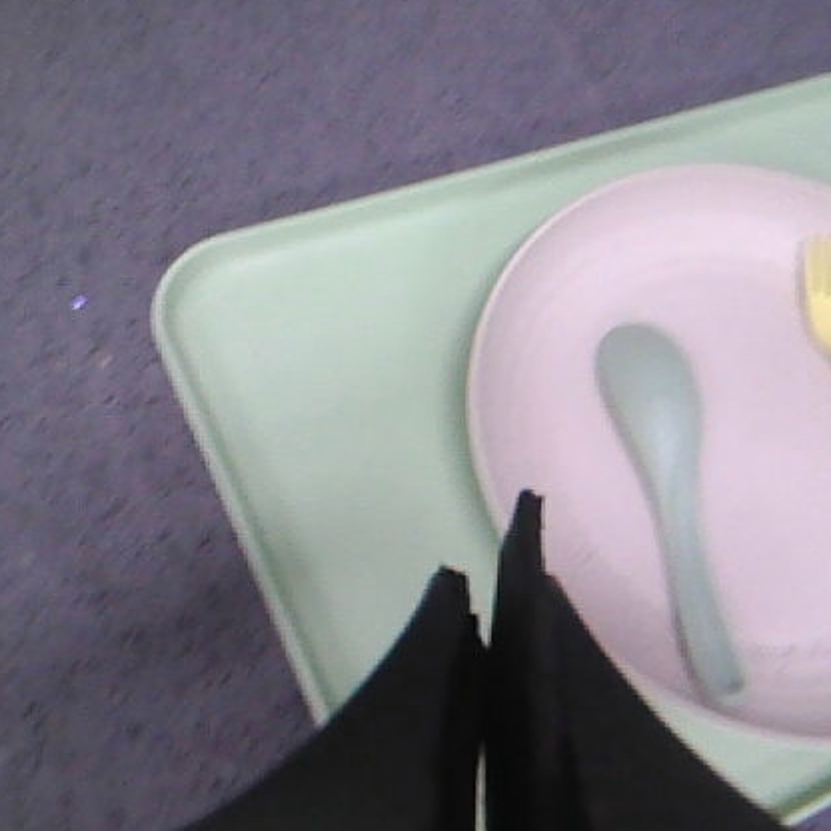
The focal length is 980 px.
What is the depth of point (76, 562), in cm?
31.2
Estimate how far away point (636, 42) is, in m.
0.439
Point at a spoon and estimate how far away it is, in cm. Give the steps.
Pixel: (644, 370)
Endpoints: (628, 327), (742, 681)
Apparent size = sqrt((742 - 628)^2 + (681 - 327)^2) = 372 px
Real size: about 13.2 cm
Depth = focal length * real size / apparent size = 980 * 13.2 / 372 = 34.8 cm
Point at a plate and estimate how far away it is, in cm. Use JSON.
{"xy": [688, 250], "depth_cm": 38.9}
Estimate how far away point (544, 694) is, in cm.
8.9
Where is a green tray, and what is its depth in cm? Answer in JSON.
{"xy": [314, 330], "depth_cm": 35.2}
